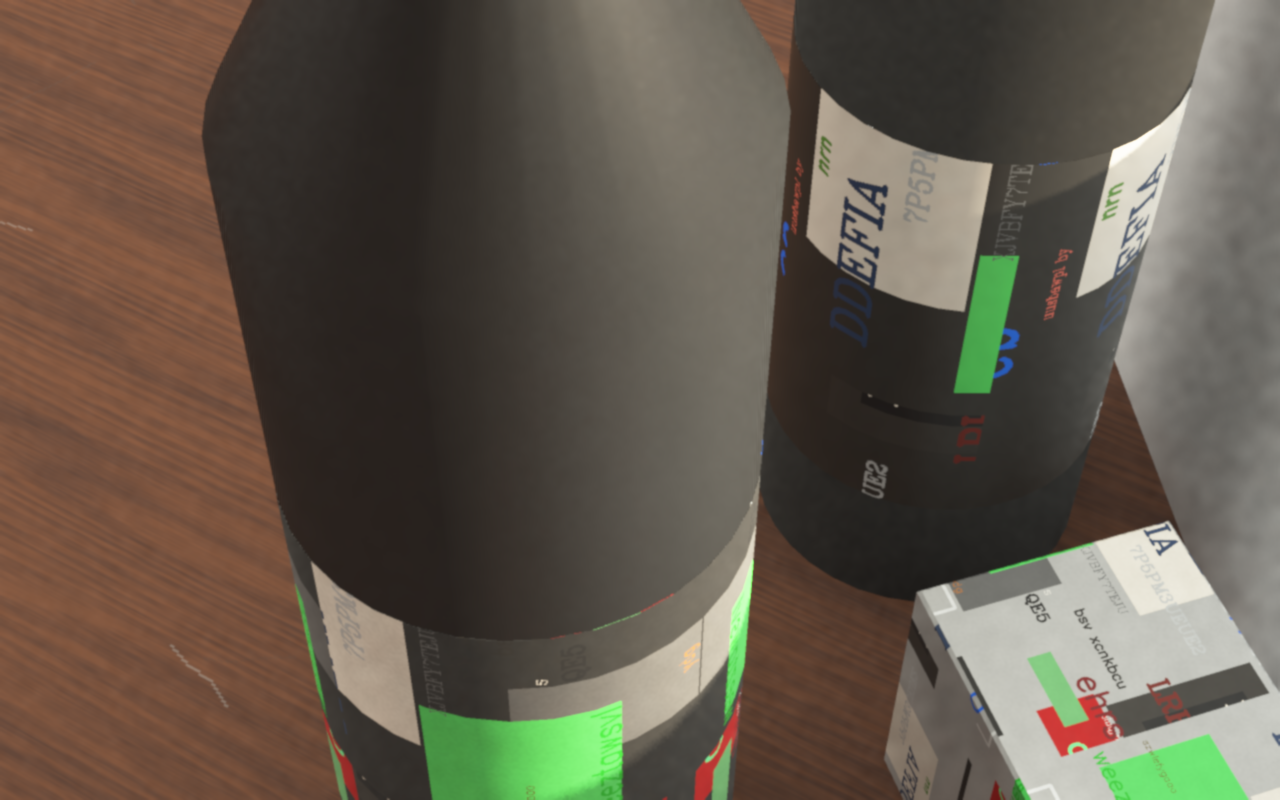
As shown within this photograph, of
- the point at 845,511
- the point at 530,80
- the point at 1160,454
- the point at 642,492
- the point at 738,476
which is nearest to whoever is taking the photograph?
the point at 530,80

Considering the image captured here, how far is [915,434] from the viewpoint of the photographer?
46.9 cm

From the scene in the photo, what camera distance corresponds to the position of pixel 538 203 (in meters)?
0.261

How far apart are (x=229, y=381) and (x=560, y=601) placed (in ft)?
0.901

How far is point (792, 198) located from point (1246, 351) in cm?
12.1

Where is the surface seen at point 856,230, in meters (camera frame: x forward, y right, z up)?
(0.432, 0.048, 0.037)

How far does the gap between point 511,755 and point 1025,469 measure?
182mm

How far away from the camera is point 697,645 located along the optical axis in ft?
1.152

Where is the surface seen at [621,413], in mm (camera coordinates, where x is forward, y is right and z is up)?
(288, -3, -2)

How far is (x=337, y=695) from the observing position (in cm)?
36.8

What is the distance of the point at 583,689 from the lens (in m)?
0.339

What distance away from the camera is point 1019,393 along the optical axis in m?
0.458

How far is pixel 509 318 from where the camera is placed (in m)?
0.267

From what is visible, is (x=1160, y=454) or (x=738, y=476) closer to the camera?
(x=738, y=476)

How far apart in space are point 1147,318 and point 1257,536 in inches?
3.36

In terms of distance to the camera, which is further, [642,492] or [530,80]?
[642,492]

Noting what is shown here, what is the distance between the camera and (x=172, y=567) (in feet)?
1.722

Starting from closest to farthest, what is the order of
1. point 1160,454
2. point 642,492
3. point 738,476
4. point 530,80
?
point 530,80
point 642,492
point 738,476
point 1160,454

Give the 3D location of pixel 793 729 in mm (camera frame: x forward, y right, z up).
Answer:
(493, 39, -83)

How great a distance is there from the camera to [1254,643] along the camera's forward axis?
1.608ft

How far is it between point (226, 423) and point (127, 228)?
89 mm

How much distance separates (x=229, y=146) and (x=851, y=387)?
22.0 cm
